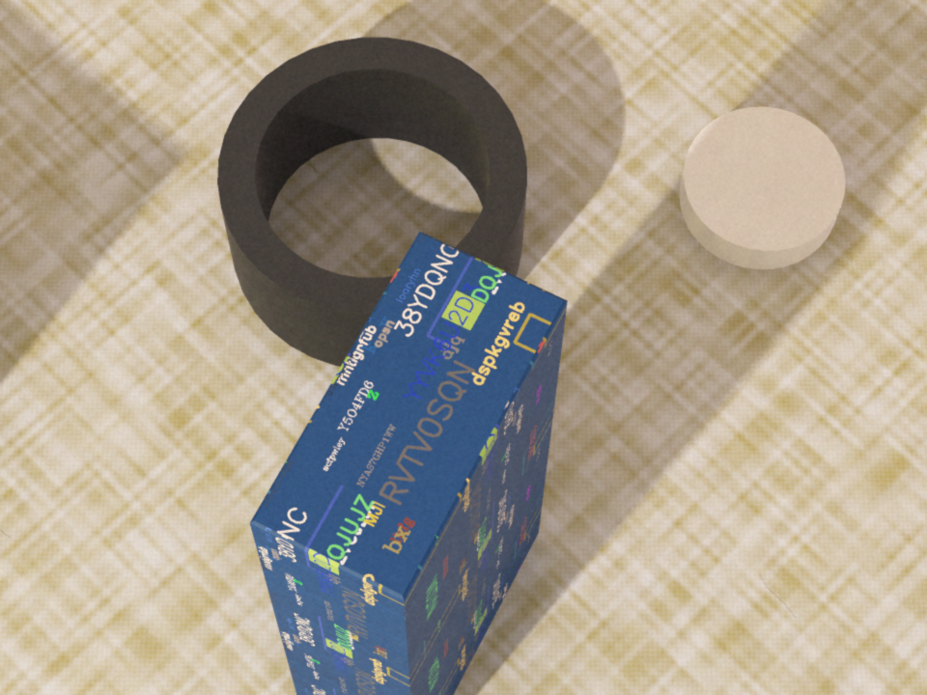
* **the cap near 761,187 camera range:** 73.0 centimetres
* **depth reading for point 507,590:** 68.6 centimetres
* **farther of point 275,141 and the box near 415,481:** point 275,141
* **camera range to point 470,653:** 66.9 centimetres
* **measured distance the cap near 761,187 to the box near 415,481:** 26.4 centimetres
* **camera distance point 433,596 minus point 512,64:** -22.8 centimetres
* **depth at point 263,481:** 70.4 centimetres
